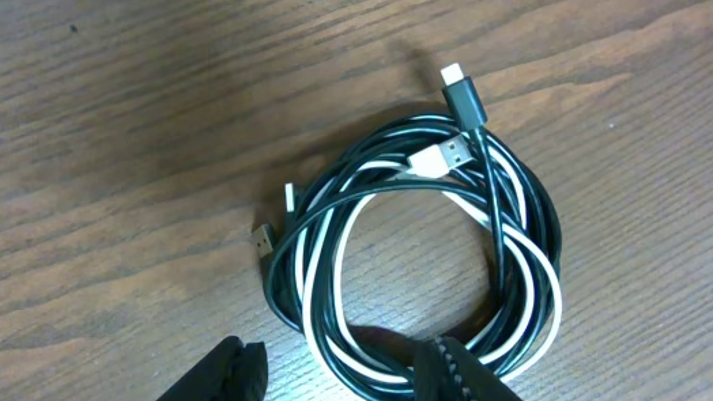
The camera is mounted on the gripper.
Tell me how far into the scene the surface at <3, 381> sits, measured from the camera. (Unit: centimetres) It's about 17.9cm away.
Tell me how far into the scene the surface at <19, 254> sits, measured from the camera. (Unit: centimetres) It's about 18.3cm away.
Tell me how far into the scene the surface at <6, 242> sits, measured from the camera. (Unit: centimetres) It's about 18.3cm away.
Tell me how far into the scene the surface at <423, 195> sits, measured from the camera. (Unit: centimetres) It's about 21.2cm away.
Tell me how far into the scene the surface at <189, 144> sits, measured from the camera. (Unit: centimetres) It's about 19.7cm away.
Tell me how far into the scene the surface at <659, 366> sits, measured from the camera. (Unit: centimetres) It's about 22.4cm away.
